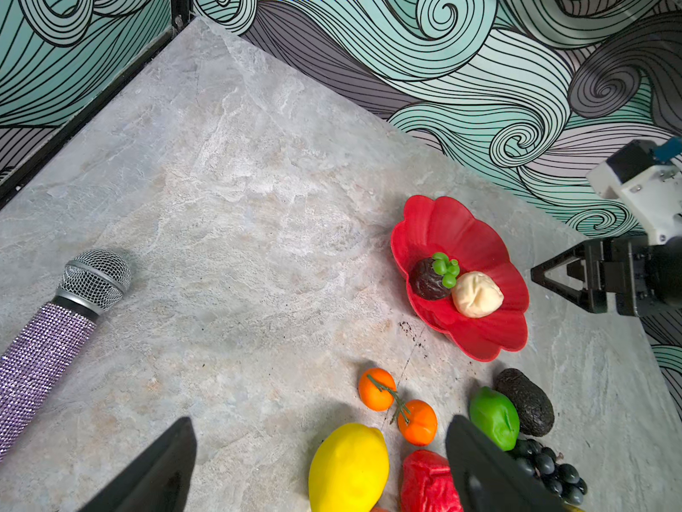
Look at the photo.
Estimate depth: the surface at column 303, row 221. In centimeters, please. 41.4
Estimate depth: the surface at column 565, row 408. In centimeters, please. 48.1
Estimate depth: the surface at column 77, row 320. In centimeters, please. 21.8
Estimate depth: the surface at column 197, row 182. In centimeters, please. 36.6
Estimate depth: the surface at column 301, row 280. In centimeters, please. 37.0
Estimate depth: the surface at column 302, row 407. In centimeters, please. 30.4
